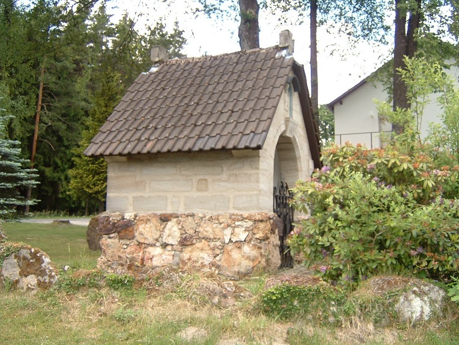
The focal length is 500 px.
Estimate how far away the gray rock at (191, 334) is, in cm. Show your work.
Edges: (176, 334), (207, 332)
Real span ~ 26.0 cm
Span in pixels = sqrt((207 - 176)**2 + (334 - 332)**2) = 31 px
Distance = focal length * real span / span in pixels = 500 * 26.0 / 31 = 419.4 cm
